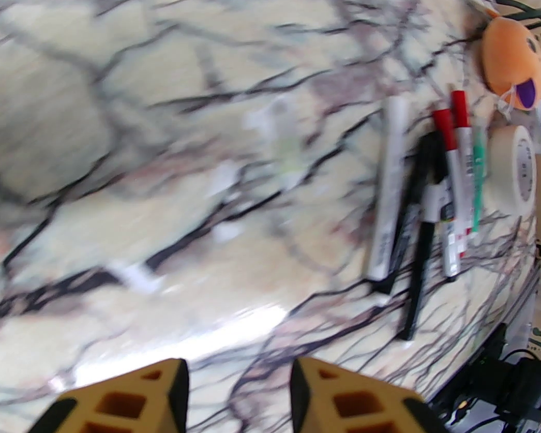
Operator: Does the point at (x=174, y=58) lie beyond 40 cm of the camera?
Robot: No.
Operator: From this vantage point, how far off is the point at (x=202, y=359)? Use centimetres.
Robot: 19.6 cm.
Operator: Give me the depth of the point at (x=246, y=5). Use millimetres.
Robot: 191 mm.
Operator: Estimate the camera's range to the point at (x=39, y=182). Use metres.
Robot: 0.145 m.
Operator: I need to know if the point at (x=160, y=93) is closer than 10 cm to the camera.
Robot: No.
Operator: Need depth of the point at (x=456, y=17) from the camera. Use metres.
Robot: 0.316 m.
